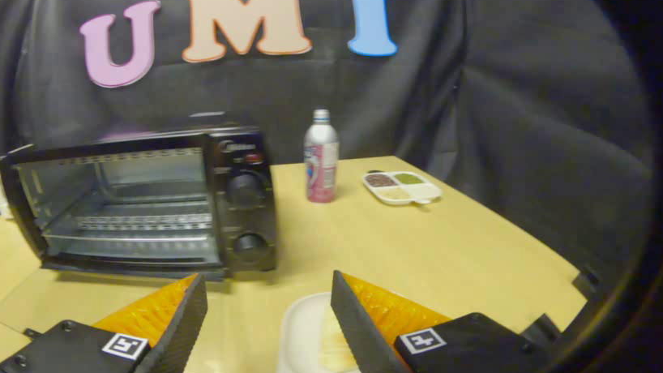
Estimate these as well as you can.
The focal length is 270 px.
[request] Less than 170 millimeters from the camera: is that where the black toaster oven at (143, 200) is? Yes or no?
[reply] No
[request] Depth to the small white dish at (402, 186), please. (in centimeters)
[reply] 57.2 centimeters
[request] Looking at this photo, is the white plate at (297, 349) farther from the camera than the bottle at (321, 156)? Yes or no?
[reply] No
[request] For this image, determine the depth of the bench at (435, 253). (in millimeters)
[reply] 369 millimeters
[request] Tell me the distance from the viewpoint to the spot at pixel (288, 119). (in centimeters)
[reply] 73.3 centimeters
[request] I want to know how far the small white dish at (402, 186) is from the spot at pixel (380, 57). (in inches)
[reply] 18.0 inches
